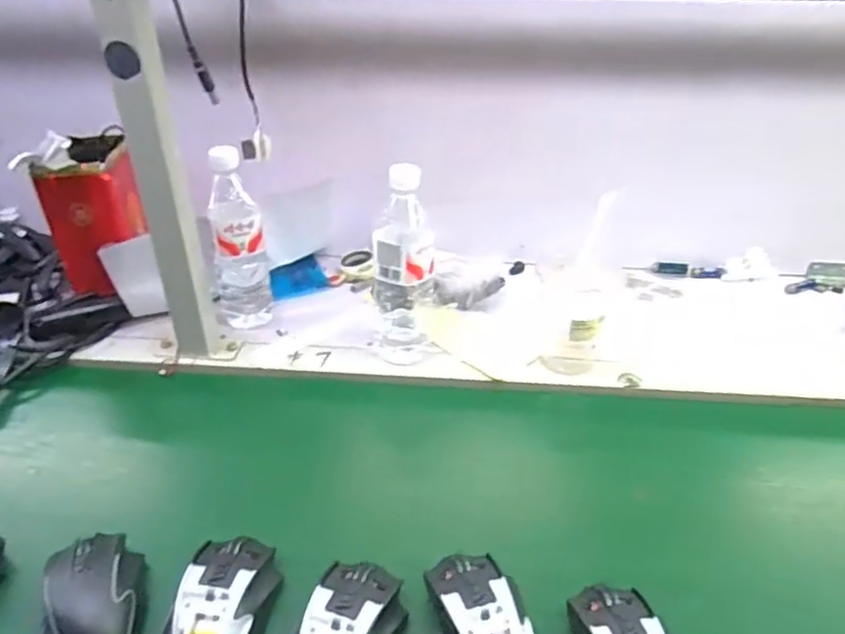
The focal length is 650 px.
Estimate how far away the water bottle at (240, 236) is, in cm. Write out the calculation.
Edges: (226, 145), (250, 329)
Physical span ≈ 22.9 cm
Span in the image = √((250 - 226)² + (329 - 145)²) = 186 px
Depth = focal length × physical span / span in the image = 650 × 22.9 / 186 = 80.0 cm
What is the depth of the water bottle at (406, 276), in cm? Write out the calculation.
Edges: (402, 162), (402, 364)
Physical span ≈ 23.3 cm
Span in the image = 364 - 162 = 202 px
Depth = focal length × physical span / span in the image = 650 × 23.3 / 202 = 75.0 cm
